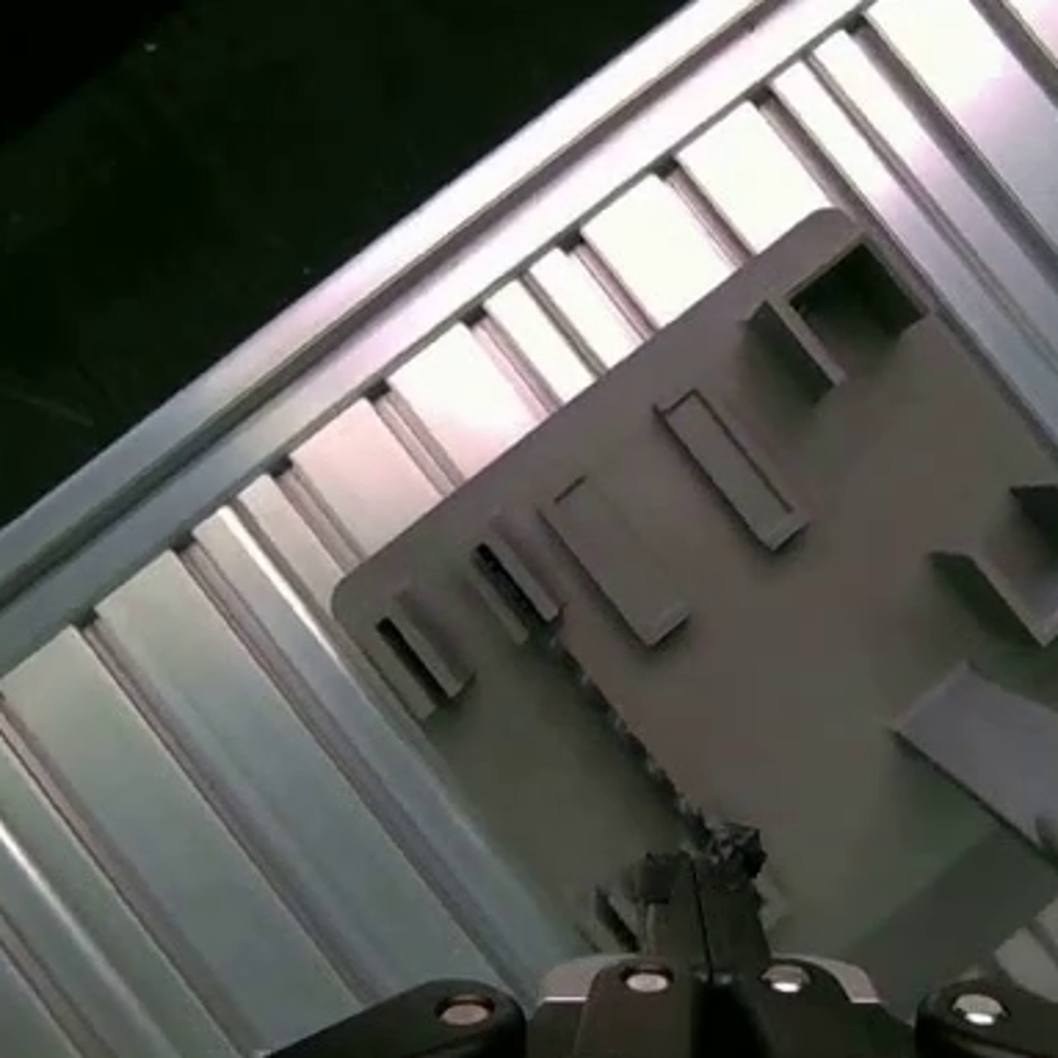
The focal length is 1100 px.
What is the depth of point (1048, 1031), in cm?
10.1
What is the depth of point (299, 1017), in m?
0.343
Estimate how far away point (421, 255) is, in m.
0.356
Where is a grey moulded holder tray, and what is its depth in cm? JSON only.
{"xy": [675, 611], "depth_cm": 33.4}
